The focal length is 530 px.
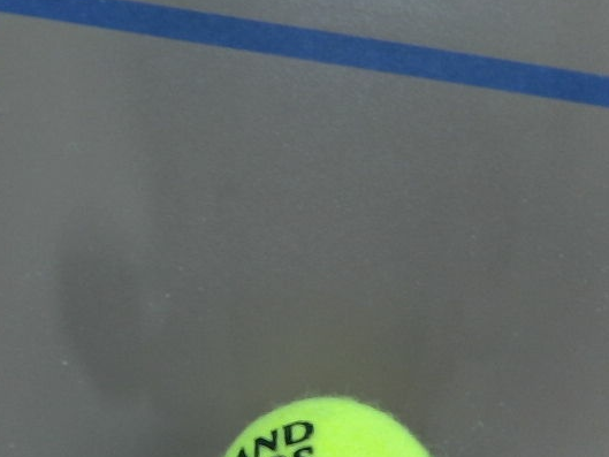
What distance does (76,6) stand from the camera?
0.171 m

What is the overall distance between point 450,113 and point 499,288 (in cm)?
6.2

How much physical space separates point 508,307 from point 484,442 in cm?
4.8

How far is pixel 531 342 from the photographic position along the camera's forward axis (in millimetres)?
186

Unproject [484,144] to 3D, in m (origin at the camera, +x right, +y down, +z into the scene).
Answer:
(0.060, -0.028, 0.181)

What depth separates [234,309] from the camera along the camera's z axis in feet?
0.589

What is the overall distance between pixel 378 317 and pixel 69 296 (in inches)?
4.13

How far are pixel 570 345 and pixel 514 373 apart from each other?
0.022 metres

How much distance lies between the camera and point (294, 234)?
0.589 ft

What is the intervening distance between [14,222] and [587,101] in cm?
19.7

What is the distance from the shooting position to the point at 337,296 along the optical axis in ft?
0.595

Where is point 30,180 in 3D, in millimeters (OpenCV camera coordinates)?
(-92, -16, 174)

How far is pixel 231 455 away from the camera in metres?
0.143

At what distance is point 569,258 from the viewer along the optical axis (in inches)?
7.29

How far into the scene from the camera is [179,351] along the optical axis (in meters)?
0.179

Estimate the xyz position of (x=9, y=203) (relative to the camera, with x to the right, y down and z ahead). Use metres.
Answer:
(-0.099, -0.008, 0.174)

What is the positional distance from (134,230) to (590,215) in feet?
0.507

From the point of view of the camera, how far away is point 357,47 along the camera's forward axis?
17.7cm
